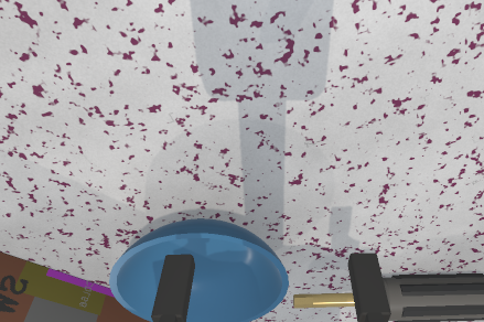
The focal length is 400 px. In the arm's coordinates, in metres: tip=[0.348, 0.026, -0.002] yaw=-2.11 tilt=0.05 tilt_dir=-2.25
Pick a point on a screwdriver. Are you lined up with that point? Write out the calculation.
Screwdriver: pixel (426, 298)
Spot straight below the gripper: (266, 177)
Error right in the picture ≈ 0.083 m
Error up in the picture ≈ -0.076 m
Picture right, in the arm's axes = (cos(yaw), sin(yaw)) = (cos(-2.11), sin(-2.11)) = (-0.513, -0.858)
Picture up, in the arm's axes = (-sin(yaw), cos(yaw)) = (0.858, -0.513)
Move = error right × picture right + error up × picture up = 0.083 × (-0.513, -0.858) + (-0.076) × (0.858, -0.513) = (-0.108, -0.032) m
New position = tip + move = (0.348, 0.026) + (-0.108, -0.032) = (0.240, -0.006) m
Distance to move = √((-0.108)² + (-0.032)²) = 0.113 m
Lined up (within 0.02 m)? 0.113 ≥ 0.02, so no
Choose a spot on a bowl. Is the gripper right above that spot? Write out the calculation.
Bowl: pixel (218, 274)
Spot straight below the gripper: (266, 177)
Error right in the picture ≈ -0.026 m
Error up in the picture ≈ -0.064 m
Picture right, in the arm's axes = (cos(yaw), sin(yaw)) = (cos(-2.11), sin(-2.11)) = (-0.513, -0.858)
Picture up, in the arm's axes = (-sin(yaw), cos(yaw)) = (0.858, -0.513)
Move = error right × picture right + error up × picture up = -0.026 × (-0.513, -0.858) + (-0.064) × (0.858, -0.513) = (-0.042, 0.055) m
New position = tip + move = (0.348, 0.026) + (-0.042, 0.055) = (0.306, 0.081) m
Distance to move = √((-0.042)² + 0.055²) = 0.069 m
Lined up (within 0.02 m)? 0.069 ≥ 0.02, so no
